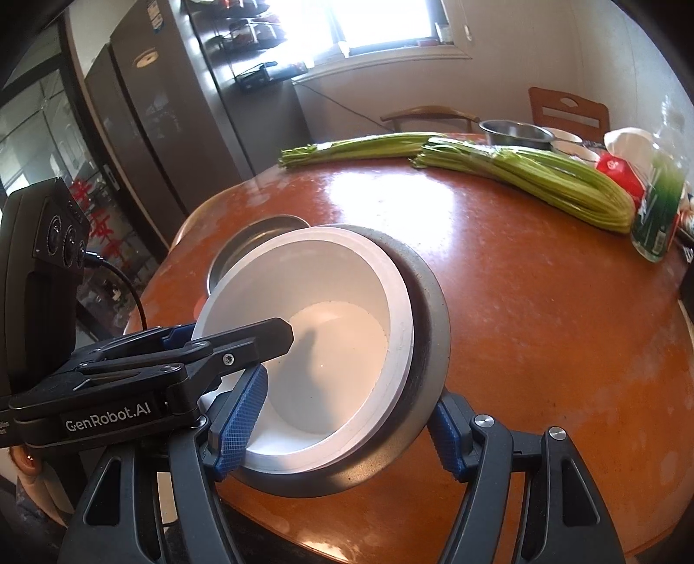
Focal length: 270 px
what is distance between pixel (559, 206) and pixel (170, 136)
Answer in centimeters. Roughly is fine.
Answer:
about 130 cm
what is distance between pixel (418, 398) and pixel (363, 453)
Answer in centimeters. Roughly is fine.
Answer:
about 3 cm
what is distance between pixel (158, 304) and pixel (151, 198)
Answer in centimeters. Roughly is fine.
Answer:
about 126 cm
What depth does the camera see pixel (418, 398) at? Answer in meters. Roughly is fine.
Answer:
about 0.09 m
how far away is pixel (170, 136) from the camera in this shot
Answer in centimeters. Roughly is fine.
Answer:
about 81 cm
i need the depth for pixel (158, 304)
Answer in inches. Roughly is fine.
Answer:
about 14 in
